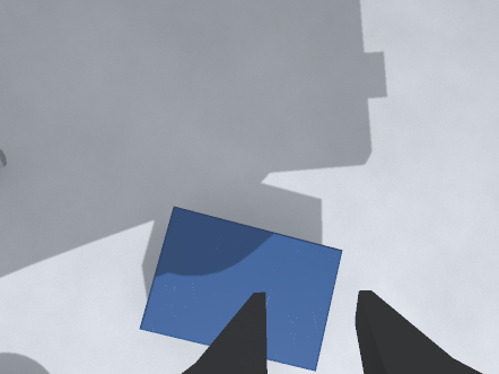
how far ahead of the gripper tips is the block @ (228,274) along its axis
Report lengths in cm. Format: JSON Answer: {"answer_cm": 7.0}
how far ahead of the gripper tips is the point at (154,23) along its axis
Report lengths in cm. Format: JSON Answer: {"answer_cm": 18.2}
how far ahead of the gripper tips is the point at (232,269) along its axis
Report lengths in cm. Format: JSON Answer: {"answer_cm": 7.1}
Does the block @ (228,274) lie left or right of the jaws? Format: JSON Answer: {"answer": "left"}
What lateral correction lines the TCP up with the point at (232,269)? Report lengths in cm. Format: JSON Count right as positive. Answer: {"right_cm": -2.3}
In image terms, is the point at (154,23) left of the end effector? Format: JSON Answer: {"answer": true}
